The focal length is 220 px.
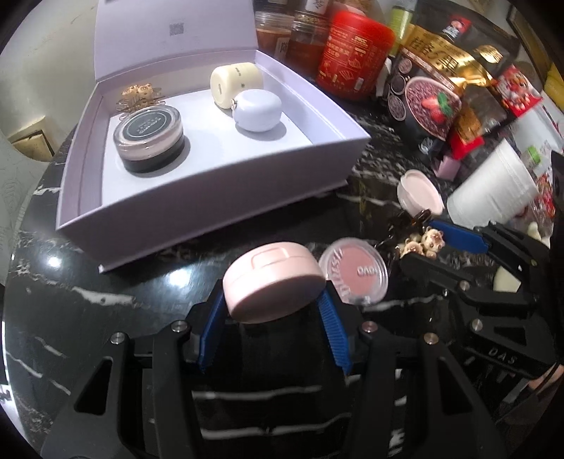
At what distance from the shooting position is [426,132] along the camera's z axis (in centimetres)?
23.1

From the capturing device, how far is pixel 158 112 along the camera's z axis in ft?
0.52

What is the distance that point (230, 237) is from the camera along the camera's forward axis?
15.1 centimetres

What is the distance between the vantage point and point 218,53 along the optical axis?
8.27 inches

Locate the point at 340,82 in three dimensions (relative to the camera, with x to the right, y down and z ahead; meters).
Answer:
(0.102, -0.226, 0.275)

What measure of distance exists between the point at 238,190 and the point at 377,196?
14.5 centimetres

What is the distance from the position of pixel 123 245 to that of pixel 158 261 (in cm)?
2.9

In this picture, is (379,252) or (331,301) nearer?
(331,301)

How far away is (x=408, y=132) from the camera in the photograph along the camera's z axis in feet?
0.85

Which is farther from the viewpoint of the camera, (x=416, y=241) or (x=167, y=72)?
(x=167, y=72)

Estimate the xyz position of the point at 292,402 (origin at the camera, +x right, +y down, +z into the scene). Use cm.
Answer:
(1.1, 11.0, 10.2)

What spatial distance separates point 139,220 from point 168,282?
47mm

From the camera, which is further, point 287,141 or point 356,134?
point 287,141

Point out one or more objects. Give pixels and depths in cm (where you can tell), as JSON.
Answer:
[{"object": "gold brooch", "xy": [139, 94], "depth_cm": 16.9}, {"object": "cream case", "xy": [234, 83], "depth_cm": 18.6}, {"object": "round pink compact", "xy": [273, 281], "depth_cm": 8.5}, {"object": "lilac round case", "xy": [259, 109], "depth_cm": 18.0}, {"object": "clear-lidded pink blush", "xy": [354, 270]}, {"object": "open lilac box", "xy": [212, 212], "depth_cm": 13.4}]

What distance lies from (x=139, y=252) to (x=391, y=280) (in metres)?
0.19

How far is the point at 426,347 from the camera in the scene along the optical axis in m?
0.06

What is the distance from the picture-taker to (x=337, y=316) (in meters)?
0.08

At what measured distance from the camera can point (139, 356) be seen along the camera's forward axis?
0.203 feet
